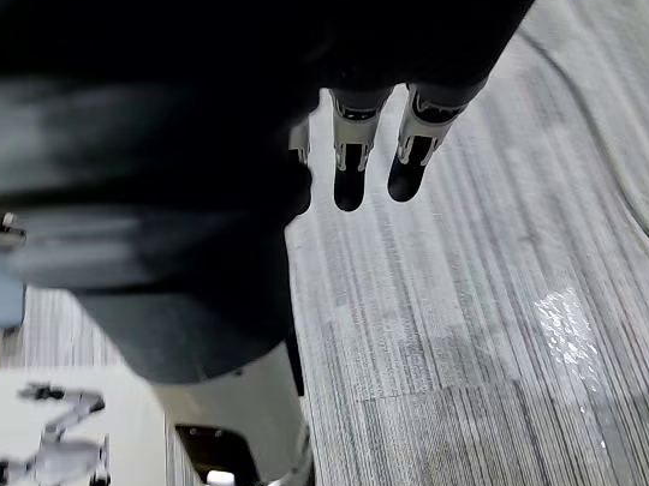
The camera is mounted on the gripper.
The distance of the grey striped floor at (493, 359) from the white stand at (25, 436) is about 1056 mm.
A straight line from the point at (83, 91) to the point at (645, 119) would be 715 mm long.
The estimated depth of the grey striped floor at (493, 359) from the camera is 555 mm.
The 3D distance between the point at (426, 334) and the point at (257, 352) comes to 603 mm.
